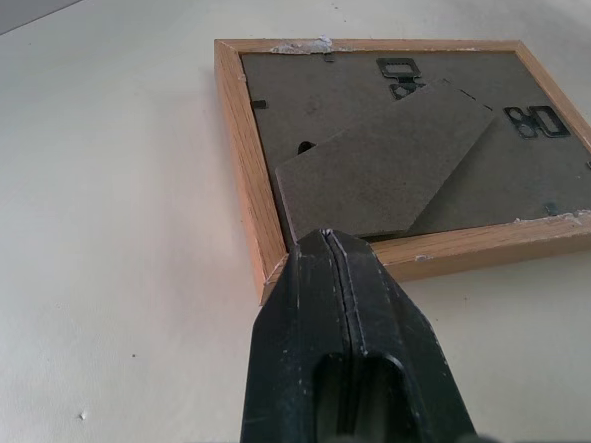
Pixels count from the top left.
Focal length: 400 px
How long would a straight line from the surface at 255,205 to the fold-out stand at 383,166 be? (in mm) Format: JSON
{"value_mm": 51}

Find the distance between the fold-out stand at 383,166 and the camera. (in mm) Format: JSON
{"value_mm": 149}

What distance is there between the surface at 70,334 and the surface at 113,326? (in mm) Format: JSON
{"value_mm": 13}

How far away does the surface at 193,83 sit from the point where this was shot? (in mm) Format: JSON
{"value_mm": 187}

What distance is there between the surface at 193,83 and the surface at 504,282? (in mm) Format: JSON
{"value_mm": 162}

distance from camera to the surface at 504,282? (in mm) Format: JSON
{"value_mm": 154}

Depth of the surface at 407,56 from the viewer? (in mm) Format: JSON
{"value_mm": 203}

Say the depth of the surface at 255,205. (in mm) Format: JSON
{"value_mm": 137}

